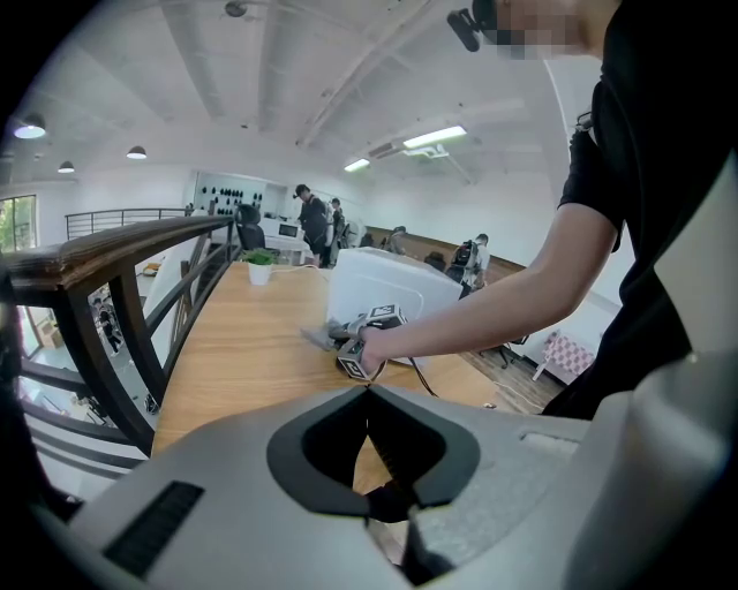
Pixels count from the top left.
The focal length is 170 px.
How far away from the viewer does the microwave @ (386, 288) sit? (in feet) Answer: Approx. 1.3 ft
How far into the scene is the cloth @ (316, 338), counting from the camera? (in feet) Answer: Approx. 1.4 ft
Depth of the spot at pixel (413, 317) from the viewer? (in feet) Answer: Approx. 1.4 ft
